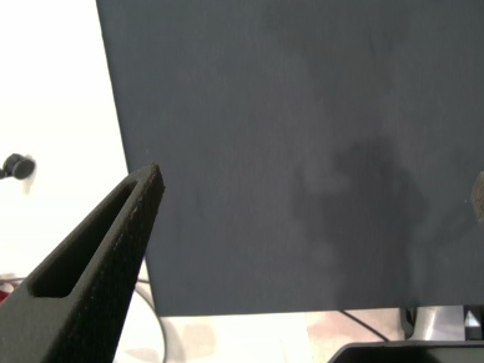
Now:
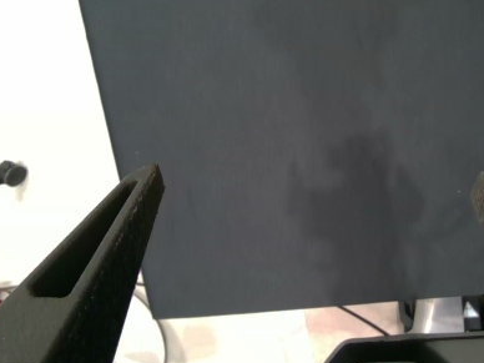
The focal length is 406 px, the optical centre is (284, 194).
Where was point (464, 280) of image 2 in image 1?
[468, 288]
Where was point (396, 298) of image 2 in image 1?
[398, 305]
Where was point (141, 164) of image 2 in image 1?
[146, 163]
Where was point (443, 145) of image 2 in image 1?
[451, 153]
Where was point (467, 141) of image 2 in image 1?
[475, 151]
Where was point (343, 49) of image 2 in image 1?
[355, 55]
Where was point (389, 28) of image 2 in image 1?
[402, 36]
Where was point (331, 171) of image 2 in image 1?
[338, 176]
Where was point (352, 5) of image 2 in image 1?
[365, 12]
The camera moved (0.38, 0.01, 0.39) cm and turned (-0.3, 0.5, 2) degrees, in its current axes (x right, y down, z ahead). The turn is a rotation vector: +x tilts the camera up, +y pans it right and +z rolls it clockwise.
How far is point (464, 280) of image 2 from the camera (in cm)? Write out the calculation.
In image 1: (468, 288)
Lens distortion: small
With the camera's turn undone = (468, 288) rotated by (0.3, -0.5, -2) degrees = (467, 279)
Disparity in x = 467 − 464 = 3 px, too small to triangulate
Depth ≈ 41.0 cm
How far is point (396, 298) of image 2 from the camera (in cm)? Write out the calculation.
In image 1: (398, 305)
Lens distortion: small
With the camera's turn undone = (398, 305) rotated by (0.3, -0.5, -2) degrees = (398, 298)
Disparity in x = 398 − 396 = 2 px, too small to triangulate
Depth ≈ 42.5 cm
